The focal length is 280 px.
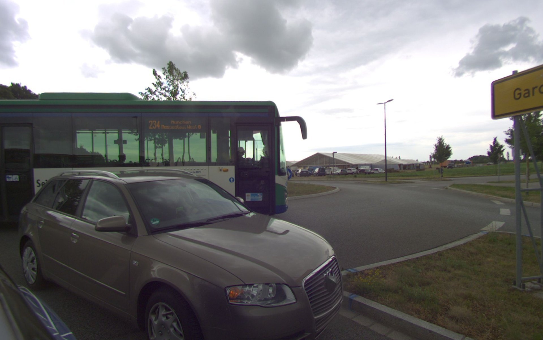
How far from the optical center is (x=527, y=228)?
256 inches

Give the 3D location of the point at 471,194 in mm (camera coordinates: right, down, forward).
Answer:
(10893, 1317, 15072)

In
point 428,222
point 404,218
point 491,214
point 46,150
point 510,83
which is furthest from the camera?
point 491,214

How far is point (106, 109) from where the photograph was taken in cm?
638

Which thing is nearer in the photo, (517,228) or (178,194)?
(178,194)

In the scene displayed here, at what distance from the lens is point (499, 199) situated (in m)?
12.4

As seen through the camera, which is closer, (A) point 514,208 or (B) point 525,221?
(B) point 525,221

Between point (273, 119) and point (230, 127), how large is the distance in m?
1.02

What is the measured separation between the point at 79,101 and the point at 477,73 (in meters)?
7.49

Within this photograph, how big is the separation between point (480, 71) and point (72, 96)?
25.2ft

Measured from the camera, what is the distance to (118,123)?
332 inches

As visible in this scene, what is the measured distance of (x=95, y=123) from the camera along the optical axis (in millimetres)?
8362

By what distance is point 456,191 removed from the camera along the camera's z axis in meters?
16.7

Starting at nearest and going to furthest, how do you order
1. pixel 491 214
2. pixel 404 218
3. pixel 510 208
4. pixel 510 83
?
pixel 510 83 < pixel 404 218 < pixel 491 214 < pixel 510 208

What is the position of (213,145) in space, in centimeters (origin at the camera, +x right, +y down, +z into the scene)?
(-125, -53, 654)

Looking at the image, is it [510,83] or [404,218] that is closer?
[510,83]

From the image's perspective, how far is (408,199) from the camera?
12.4 metres

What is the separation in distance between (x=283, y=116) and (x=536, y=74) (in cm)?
426

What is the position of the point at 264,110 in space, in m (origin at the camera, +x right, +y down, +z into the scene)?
(-0.06, -1.32, 6.62)

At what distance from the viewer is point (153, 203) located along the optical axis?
13.9 ft

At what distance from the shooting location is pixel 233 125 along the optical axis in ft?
21.5

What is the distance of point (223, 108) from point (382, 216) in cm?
528

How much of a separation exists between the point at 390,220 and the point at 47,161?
331 inches
